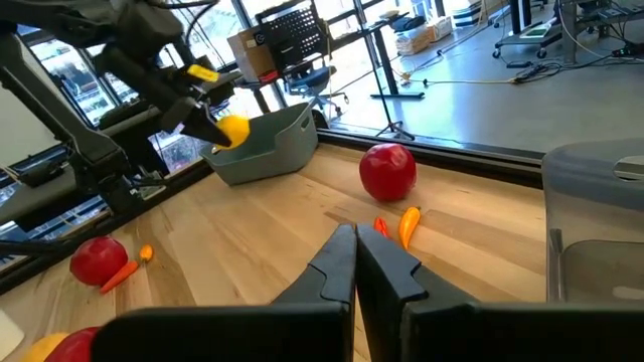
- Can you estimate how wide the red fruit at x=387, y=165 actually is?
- Roughly 62 millimeters.
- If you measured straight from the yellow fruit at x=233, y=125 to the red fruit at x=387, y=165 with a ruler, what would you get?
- Roughly 304 millimeters.
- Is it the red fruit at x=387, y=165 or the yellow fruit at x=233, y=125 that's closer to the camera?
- The red fruit.
